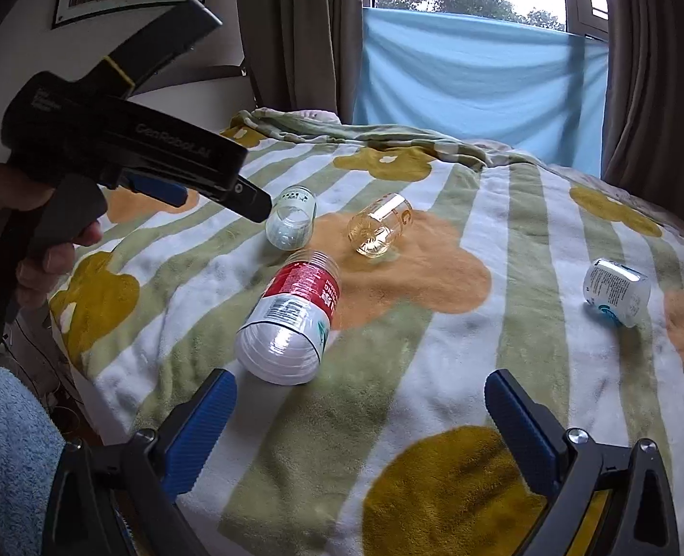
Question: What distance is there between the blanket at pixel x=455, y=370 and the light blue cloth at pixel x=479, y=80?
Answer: 112.1 cm.

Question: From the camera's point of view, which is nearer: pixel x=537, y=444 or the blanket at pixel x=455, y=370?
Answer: Pixel x=537, y=444.

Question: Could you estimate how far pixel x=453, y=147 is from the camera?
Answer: 60.4 cm.

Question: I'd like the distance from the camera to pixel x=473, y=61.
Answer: 80.6 cm.

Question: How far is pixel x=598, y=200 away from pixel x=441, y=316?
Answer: 48.0 cm.

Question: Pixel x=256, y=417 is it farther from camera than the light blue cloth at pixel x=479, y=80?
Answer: No.

